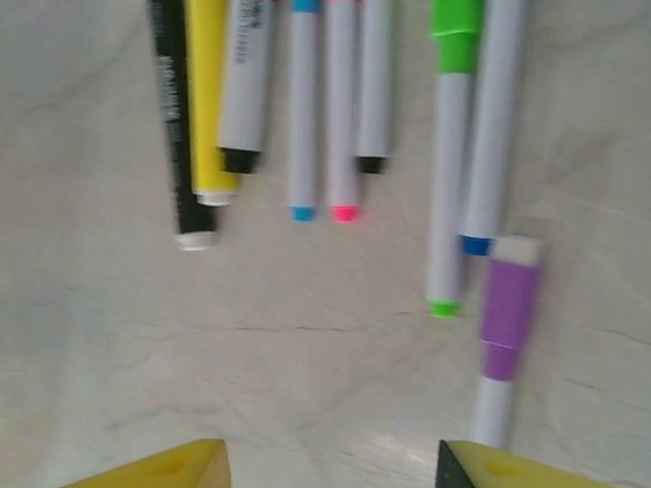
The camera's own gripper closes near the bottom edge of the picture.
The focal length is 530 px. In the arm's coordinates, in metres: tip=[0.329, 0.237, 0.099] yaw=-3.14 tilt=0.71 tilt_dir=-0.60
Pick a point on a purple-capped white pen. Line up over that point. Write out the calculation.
Purple-capped white pen: at (509, 307)
Where the gripper would land: (486, 368)
Error right in the picture ≈ 0.007 m
Error up in the picture ≈ 0.019 m
Picture right, in the arm's axes = (cos(yaw), sin(yaw)) = (cos(-3.14), sin(-3.14)) = (-1.000, -0.002)
Picture up, in the arm's axes = (-sin(yaw), cos(yaw)) = (0.002, -1.000)
Move = error right × picture right + error up × picture up = 0.007 × (-1.000, -0.002) + 0.019 × (0.002, -1.000) = (-0.007, -0.019) m
Goal = tip + move = (0.329, 0.237) + (-0.007, -0.019) = (0.322, 0.218) m
Distance to move = √((-0.007)² + (-0.019)²) = 0.02025 m
Lined up before moving (within 0.02 m)? 0.02025 ≥ 0.02, so no
